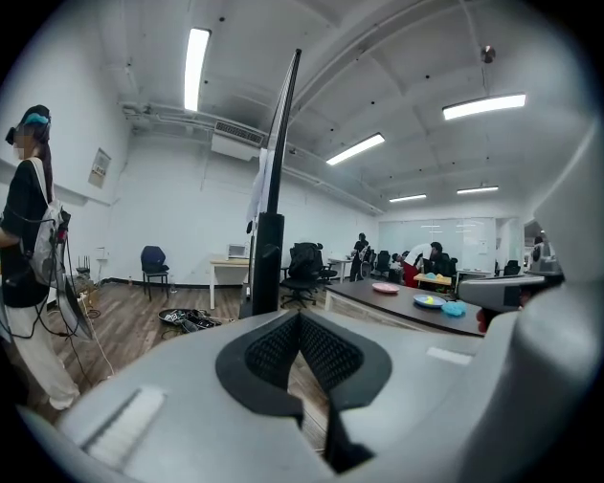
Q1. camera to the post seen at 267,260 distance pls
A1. 0.19 m

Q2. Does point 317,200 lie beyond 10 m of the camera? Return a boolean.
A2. False

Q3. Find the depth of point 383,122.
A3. 2.32 m

